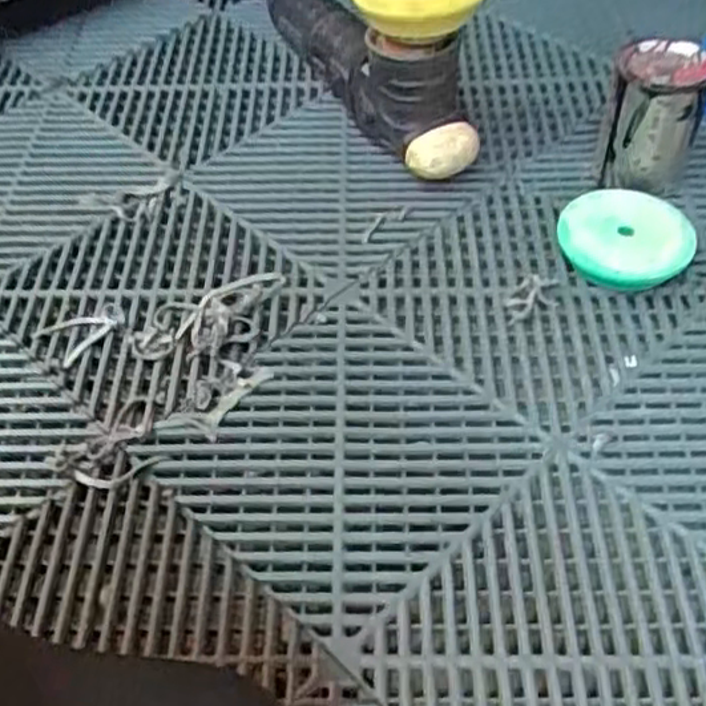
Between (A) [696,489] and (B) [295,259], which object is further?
(B) [295,259]

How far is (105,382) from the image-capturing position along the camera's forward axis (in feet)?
1.971

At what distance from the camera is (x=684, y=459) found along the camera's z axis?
0.542 m

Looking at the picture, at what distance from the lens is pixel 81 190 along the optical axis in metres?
0.735

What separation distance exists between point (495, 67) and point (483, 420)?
387 millimetres

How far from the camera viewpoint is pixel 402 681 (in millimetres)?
452

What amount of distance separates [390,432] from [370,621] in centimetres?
12.8

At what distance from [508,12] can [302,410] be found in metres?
0.527

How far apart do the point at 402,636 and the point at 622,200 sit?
0.387 metres

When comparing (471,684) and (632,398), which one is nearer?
(471,684)

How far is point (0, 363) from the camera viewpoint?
1.980ft

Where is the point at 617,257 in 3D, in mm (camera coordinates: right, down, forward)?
(197, -71, 645)

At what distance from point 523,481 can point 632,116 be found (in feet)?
0.982

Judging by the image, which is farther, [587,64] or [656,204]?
[587,64]

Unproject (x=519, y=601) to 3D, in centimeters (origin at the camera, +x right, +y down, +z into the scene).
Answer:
(9.4, 14.1, 48.5)

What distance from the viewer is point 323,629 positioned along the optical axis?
18.54 inches

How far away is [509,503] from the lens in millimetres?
527

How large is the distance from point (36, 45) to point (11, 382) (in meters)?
0.448

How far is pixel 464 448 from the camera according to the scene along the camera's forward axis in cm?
54.9

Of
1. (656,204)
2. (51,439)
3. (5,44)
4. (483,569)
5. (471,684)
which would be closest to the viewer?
(471,684)

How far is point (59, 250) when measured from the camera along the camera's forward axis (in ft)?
2.260

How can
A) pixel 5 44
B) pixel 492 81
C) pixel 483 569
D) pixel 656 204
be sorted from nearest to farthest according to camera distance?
pixel 483 569, pixel 656 204, pixel 492 81, pixel 5 44

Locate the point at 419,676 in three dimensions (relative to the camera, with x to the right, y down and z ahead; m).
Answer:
(0.035, 0.171, 0.453)
